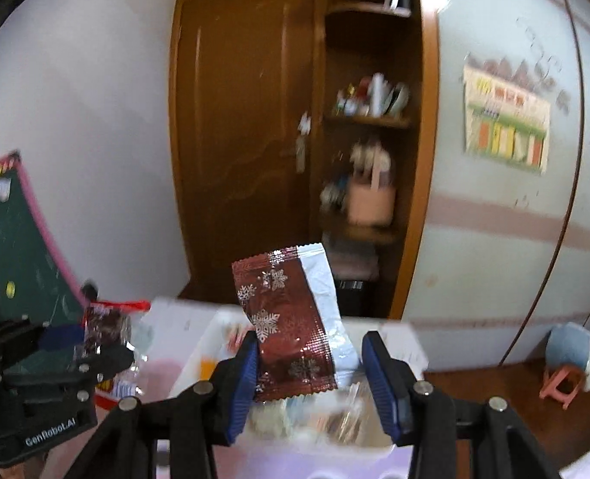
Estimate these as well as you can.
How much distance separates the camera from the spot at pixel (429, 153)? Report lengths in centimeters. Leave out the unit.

69.3

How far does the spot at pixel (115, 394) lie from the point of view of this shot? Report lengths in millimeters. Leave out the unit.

130

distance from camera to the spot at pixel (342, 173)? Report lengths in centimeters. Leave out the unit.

137.1

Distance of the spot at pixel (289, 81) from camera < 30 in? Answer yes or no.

no

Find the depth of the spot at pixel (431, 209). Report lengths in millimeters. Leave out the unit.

781

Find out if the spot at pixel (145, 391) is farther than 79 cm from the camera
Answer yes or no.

no

